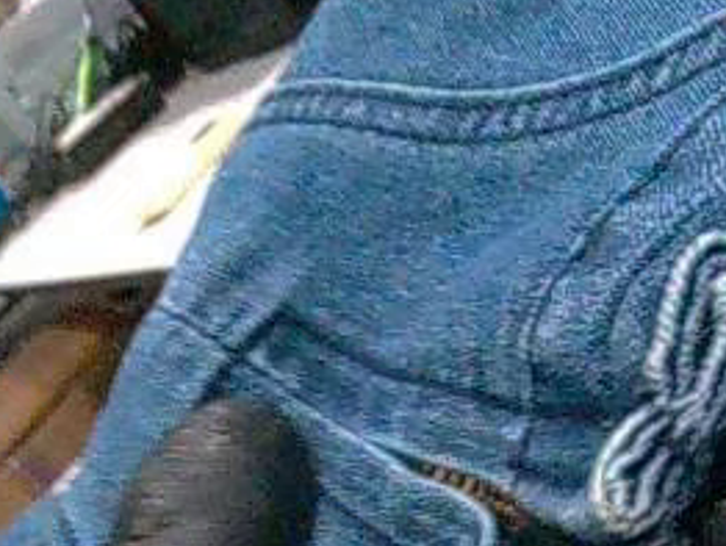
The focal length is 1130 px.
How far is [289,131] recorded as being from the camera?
5.59 inches

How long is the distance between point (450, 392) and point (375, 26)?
54 mm

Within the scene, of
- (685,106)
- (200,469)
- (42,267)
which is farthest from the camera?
(42,267)

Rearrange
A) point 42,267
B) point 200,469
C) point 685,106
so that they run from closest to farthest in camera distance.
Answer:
point 200,469, point 685,106, point 42,267

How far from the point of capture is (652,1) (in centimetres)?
11.9

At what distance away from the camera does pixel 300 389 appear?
125 millimetres

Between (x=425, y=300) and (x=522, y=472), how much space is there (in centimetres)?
2.6

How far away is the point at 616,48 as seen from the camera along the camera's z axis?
0.118 metres

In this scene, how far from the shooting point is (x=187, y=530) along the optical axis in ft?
0.241

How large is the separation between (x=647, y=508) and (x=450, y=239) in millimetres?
44

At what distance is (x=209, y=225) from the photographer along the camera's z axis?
145mm

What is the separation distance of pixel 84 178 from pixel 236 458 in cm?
110.3

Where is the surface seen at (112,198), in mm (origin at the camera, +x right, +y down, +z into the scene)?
(-227, -65, 1024)

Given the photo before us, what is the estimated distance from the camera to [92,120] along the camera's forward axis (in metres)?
1.145

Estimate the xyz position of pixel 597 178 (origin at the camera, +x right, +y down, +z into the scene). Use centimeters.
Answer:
(2.2, -0.9, 10.8)

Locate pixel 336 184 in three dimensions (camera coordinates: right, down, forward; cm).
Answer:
(-0.3, -1.0, 13.4)

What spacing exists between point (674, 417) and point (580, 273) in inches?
0.79

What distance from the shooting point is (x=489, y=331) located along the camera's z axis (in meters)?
0.107

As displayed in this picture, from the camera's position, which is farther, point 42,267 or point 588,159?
point 42,267

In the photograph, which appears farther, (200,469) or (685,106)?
(685,106)

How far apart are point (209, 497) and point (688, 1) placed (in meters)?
0.073

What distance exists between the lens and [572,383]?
0.311 feet
